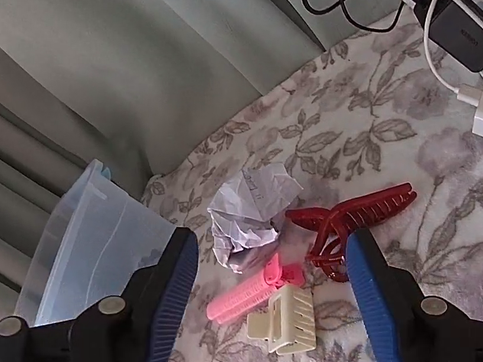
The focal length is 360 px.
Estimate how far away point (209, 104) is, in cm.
54.2
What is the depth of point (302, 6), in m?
0.42
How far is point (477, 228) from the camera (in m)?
0.21
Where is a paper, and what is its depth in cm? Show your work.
Pixel: (247, 209)
Edges: (222, 265), (271, 163)
Size in the image = sqrt((271 - 222)^2 + (265 - 163)^2) = 113 px
True size: about 10.1 cm
Distance from the camera = focal length * true size / size in the image = 360 * 10.1 / 113 = 32.2 cm
